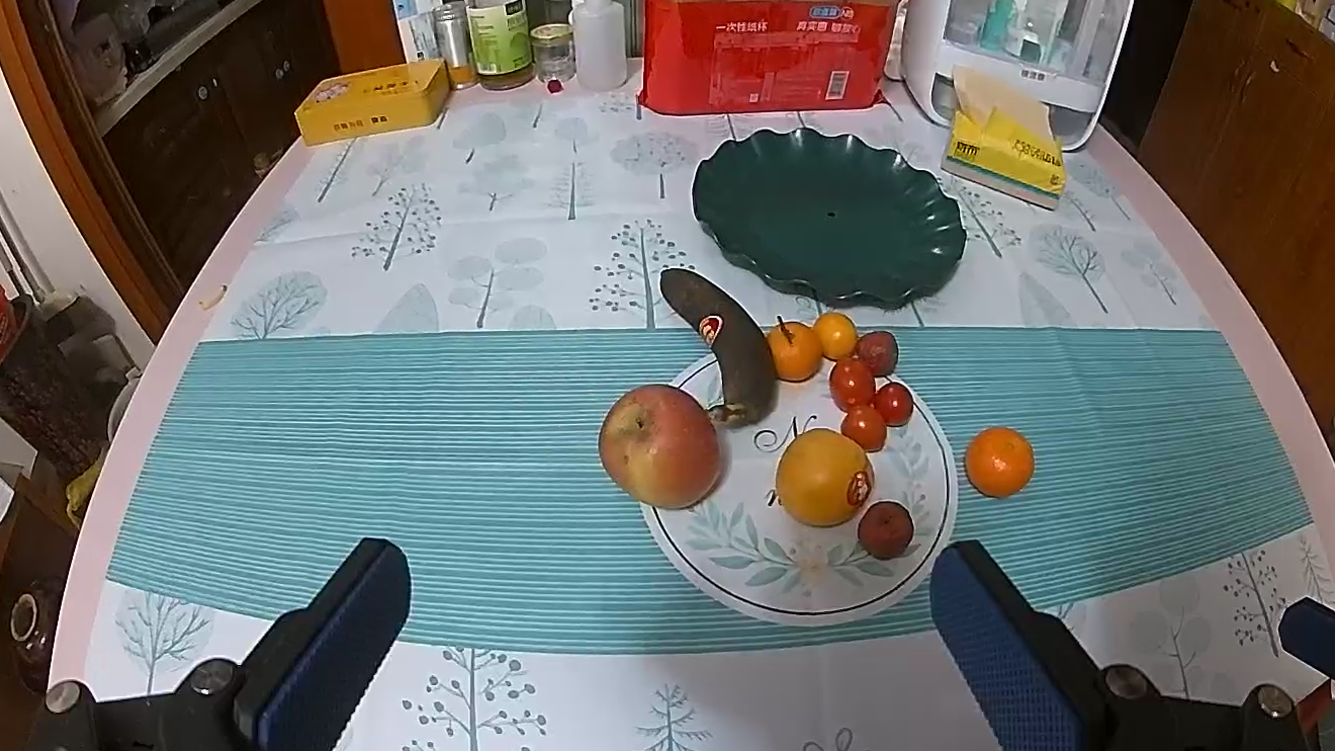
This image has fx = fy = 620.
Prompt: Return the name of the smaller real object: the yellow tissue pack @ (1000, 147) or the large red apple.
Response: The large red apple.

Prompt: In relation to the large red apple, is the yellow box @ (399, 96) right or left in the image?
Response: Left.

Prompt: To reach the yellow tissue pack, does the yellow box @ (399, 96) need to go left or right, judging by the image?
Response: Right.

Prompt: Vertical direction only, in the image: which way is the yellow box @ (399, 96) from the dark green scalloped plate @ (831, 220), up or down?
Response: Up.

